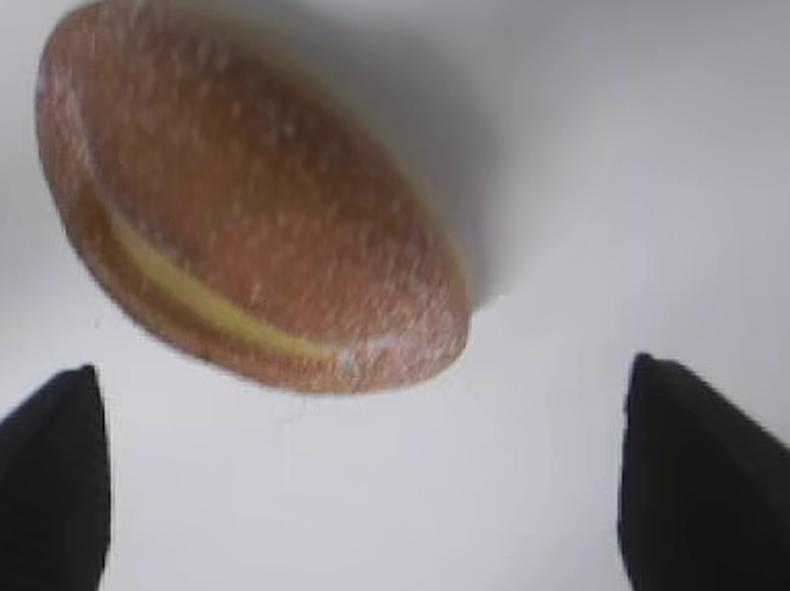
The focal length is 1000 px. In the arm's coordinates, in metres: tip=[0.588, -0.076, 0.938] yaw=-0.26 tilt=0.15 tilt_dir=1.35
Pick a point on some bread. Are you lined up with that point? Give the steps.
Bread: at (245, 202)
Spot straight below the gripper: (358, 255)
Offset right in the image ~ -0.021 m
Offset up in the image ~ 0.011 m
Image right, in the arm's axes = (cos(yaw), sin(yaw)) = (cos(-0.26), sin(-0.26)) = (0.966, -0.257)
Image up, in the arm's axes = (-sin(yaw), cos(yaw)) = (0.257, 0.966)
Move = offset right * image right + offset up * image up = -0.021 * (0.966, -0.257) + 0.011 * (0.257, 0.966) = (-0.017, 0.016) m
Goal = tip + move = (0.588, -0.076) + (-0.017, 0.016) = (0.571, -0.060) m
Distance to move = sqrt((-0.017)**2 + 0.016**2) = 0.023 m
Lined up (within 0.02 m)? 0.023 >= 0.02, so no
